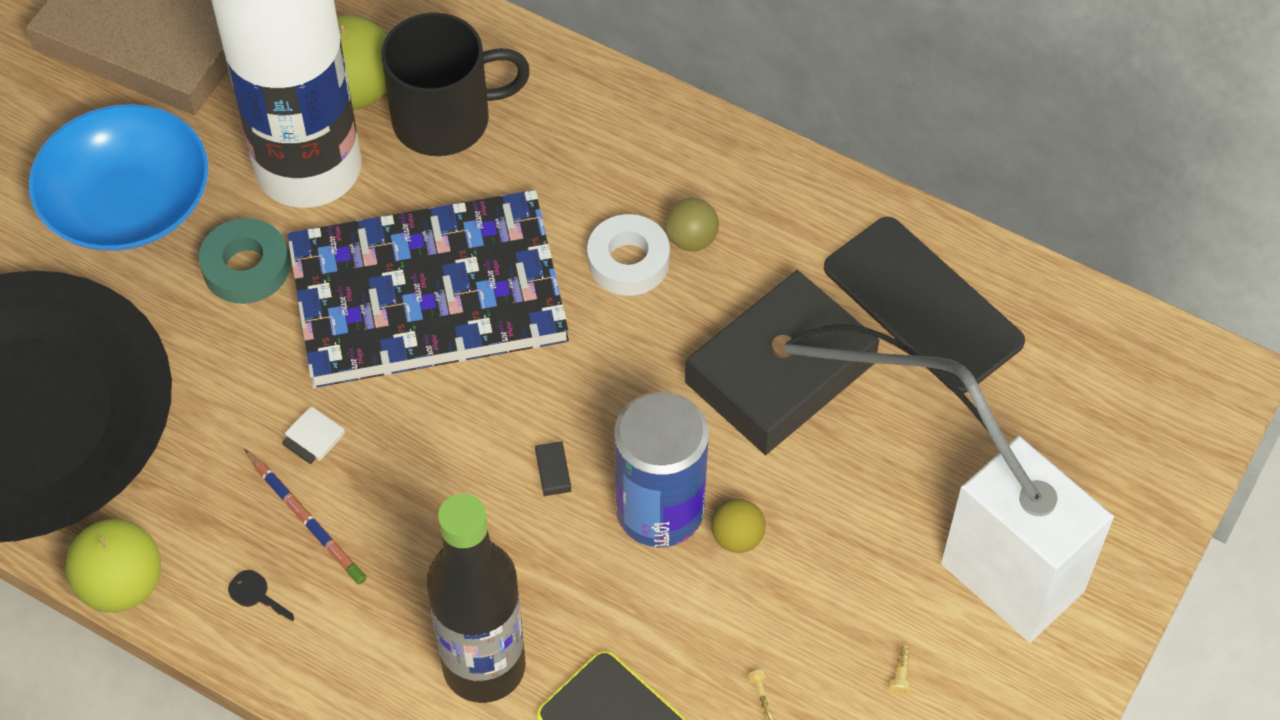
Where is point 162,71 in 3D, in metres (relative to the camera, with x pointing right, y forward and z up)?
(-0.394, 1.844, 0.238)

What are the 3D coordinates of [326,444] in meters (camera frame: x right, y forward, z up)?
(-0.236, 1.686, -0.064)

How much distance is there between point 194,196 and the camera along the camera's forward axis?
179.1 cm

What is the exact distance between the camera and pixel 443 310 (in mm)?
1738

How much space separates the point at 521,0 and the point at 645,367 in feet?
2.351

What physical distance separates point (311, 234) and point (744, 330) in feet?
1.169

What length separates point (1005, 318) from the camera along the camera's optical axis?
1.745 metres

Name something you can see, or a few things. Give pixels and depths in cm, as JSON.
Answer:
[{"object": "can", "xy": [660, 469], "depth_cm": 154.7}, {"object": "block", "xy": [553, 468], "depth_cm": 167.1}]

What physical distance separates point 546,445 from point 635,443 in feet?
0.468

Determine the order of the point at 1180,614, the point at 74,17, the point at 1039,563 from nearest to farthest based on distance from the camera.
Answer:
the point at 1039,563 < the point at 74,17 < the point at 1180,614

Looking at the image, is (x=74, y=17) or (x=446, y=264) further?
(x=74, y=17)

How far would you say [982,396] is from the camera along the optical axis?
1416 millimetres

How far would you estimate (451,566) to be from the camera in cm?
143.8

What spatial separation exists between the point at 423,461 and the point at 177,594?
206mm

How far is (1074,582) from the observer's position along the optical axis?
1.579 meters

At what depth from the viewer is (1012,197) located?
2.144 m

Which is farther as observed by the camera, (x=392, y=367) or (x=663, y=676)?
(x=392, y=367)

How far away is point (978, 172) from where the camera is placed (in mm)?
2142
